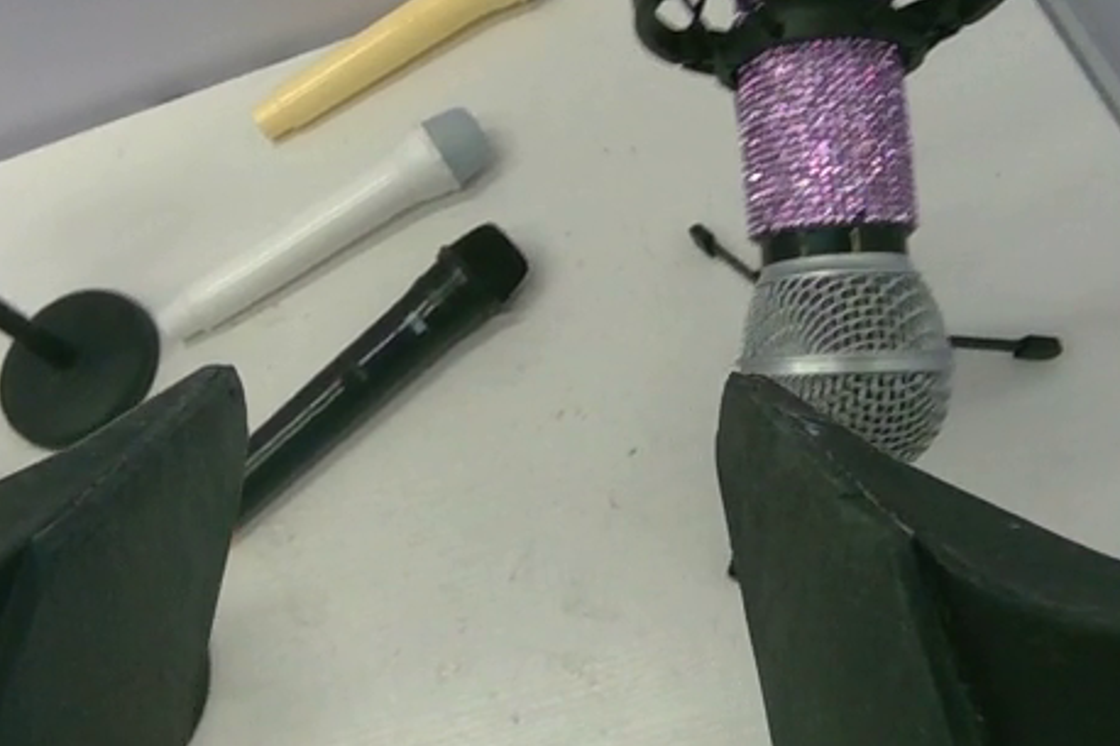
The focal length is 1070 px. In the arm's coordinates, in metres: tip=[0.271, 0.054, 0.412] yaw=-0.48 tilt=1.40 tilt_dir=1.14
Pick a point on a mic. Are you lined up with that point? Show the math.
Mic: pixel (820, 47)
Spot straight below the gripper: (723, 718)
Offset right in the picture ≈ 0.062 m
Offset up in the picture ≈ 0.109 m
Picture right, in the arm's axes = (cos(yaw), sin(yaw)) = (cos(-0.48), sin(-0.48)) = (0.887, -0.462)
Picture up, in the arm's axes = (-sin(yaw), cos(yaw)) = (0.462, 0.887)
Move = offset right × picture right + offset up × picture up = 0.062 × (0.887, -0.462) + 0.109 × (0.462, 0.887) = (0.105, 0.068) m
Target = tip + move = (0.271, 0.054) + (0.105, 0.068) = (0.376, 0.122) m
Distance to move = √(0.105² + 0.068²) = 0.125 m
Lined up (within 0.02 m)? 0.125 ≥ 0.02, so no
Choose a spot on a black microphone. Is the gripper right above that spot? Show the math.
Black microphone: pixel (473, 280)
Spot straight below the gripper: (723, 718)
Offset right in the picture ≈ -0.112 m
Offset up in the picture ≈ 0.227 m
Picture right, in the arm's axes = (cos(yaw), sin(yaw)) = (cos(-0.48), sin(-0.48)) = (0.887, -0.462)
Picture up, in the arm's axes = (-sin(yaw), cos(yaw)) = (0.462, 0.887)
Move = offset right × picture right + offset up × picture up = -0.112 × (0.887, -0.462) + 0.227 × (0.462, 0.887) = (0.006, 0.253) m
Target = tip + move = (0.271, 0.054) + (0.006, 0.253) = (0.277, 0.307) m
Distance to move = √(0.006² + 0.253²) = 0.253 m
Lined up (within 0.02 m)? 0.253 ≥ 0.02, so no
